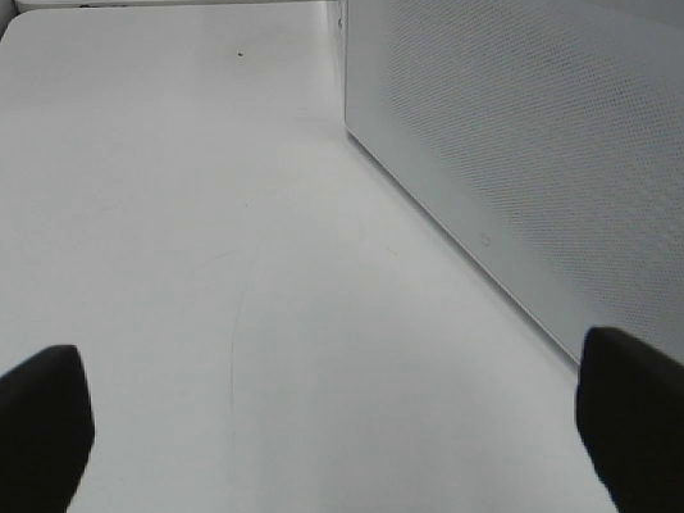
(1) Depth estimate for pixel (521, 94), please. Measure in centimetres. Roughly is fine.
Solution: 34
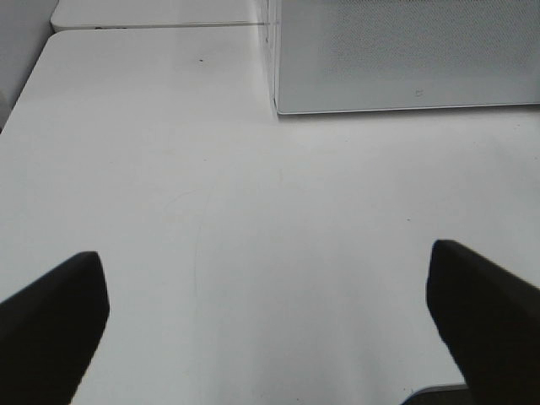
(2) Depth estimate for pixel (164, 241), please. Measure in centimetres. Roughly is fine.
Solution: 42
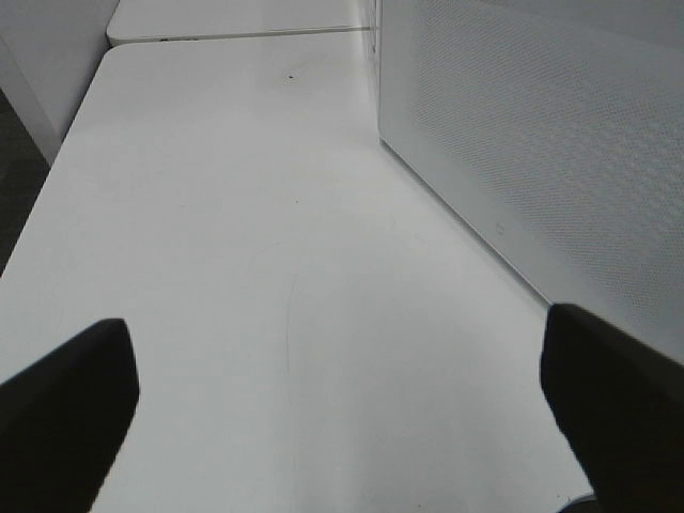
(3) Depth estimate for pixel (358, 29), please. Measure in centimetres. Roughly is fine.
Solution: 71
